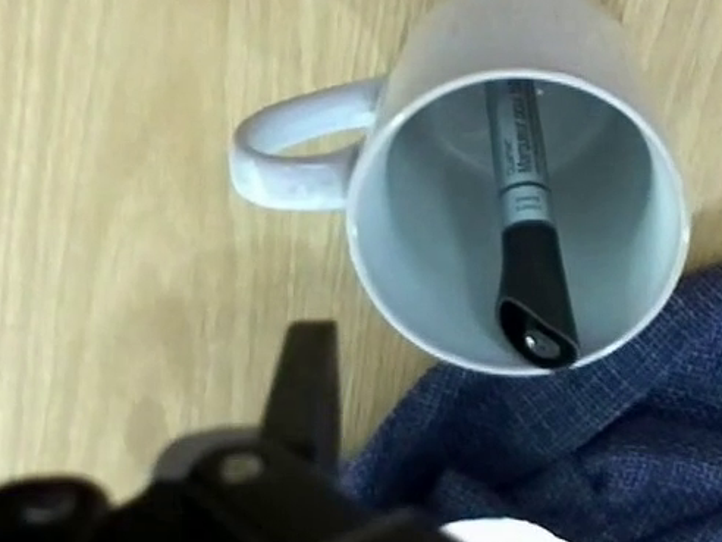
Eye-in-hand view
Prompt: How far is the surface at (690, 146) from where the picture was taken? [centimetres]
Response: about 39.1 cm

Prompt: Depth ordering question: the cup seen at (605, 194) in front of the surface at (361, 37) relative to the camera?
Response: yes

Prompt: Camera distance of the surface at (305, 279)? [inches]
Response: about 17.2 in

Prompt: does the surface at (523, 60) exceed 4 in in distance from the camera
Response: yes

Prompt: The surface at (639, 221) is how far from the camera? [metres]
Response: about 0.307 m

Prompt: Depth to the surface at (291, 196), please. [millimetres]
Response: about 301 mm

